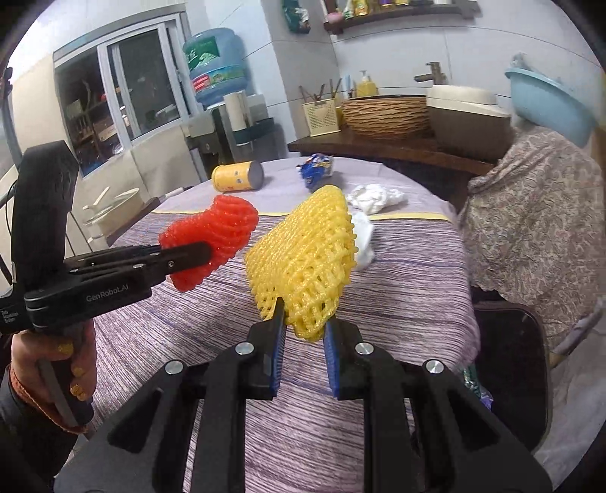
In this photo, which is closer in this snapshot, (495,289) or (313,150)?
(495,289)

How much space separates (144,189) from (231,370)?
1.246 metres

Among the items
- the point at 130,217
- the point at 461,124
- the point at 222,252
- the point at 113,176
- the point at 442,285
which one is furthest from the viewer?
the point at 113,176

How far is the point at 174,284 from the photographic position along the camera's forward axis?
6.33 inches

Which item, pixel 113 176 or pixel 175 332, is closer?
pixel 175 332

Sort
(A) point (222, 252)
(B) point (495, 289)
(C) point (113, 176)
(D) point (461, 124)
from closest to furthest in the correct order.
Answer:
(A) point (222, 252), (D) point (461, 124), (B) point (495, 289), (C) point (113, 176)

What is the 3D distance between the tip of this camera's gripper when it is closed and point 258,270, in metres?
0.046

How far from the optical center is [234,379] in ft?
0.199

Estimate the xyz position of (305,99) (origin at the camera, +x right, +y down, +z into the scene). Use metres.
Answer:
(0.007, -0.651, 0.904)

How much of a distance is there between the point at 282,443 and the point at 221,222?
0.578 feet

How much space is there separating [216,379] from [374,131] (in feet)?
2.562

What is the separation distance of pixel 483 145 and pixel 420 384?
59.7cm

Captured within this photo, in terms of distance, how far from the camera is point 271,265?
146 mm

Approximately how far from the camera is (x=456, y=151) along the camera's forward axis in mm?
473

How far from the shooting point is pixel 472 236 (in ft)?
1.782

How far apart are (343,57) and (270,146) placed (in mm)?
631

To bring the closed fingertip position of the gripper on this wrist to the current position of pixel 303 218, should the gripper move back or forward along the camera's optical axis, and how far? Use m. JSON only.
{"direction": "forward", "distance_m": 0.022}

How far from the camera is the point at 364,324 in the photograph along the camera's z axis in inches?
7.89

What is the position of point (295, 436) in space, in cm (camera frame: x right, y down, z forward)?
(-0.6, 14.2, 13.0)

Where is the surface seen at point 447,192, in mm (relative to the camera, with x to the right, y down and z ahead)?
(426, -155, 585)

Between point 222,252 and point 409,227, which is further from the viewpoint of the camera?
point 409,227

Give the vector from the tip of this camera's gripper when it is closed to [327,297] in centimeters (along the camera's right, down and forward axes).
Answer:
(1.0, -1.2, -2.2)

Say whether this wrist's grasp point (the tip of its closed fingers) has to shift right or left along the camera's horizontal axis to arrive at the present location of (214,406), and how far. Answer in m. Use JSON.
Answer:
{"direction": "left", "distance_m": 0.026}

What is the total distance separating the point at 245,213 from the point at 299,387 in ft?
0.480

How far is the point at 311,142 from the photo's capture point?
34.02 inches

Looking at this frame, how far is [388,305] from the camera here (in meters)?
0.210

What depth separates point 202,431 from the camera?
0.131ft
